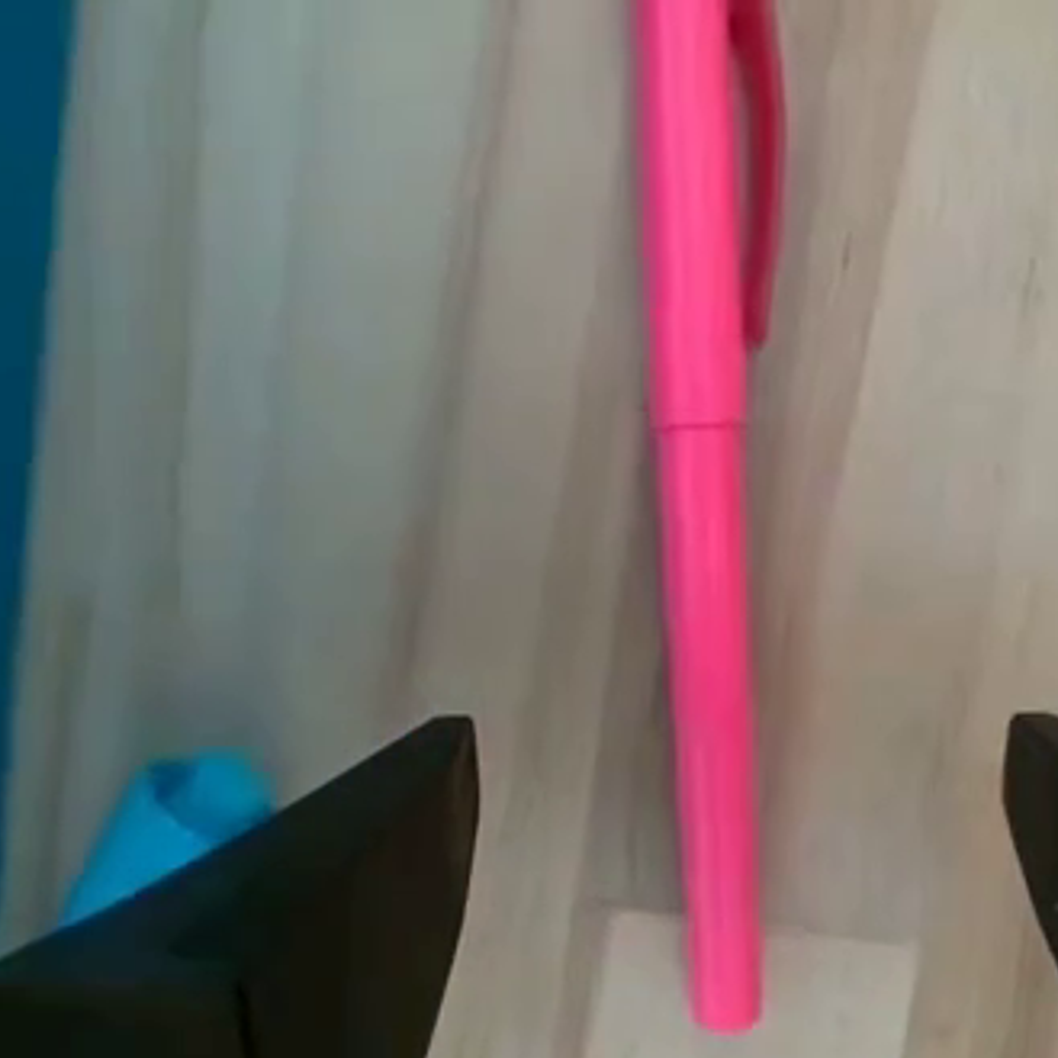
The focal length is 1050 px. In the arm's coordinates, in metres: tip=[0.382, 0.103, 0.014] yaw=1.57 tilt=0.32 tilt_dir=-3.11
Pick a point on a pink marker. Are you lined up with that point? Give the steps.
Pink marker: pixel (699, 612)
Spot straight below the gripper: (743, 741)
Gap right in the picture ≈ -0.005 m
Gap up in the picture ≈ 0.016 m
Picture right, in the arm's axes = (cos(yaw), sin(yaw)) = (cos(1.57), sin(1.57)) = (0.001, 1.000)
Picture up, in the arm's axes = (-sin(yaw), cos(yaw)) = (-1.000, 0.001)
Move = gap right × picture right + gap up × picture up = -0.005 × (0.001, 1.000) + 0.016 × (-1.000, 0.001) = (-0.016, -0.005) m
Target = tip + move = (0.382, 0.103) + (-0.016, -0.005) = (0.366, 0.098) m
Distance to move = √((-0.016)² + (-0.005)²) = 0.017 m
Lined up (within 0.02 m)? 0.017 < 0.02, so yes
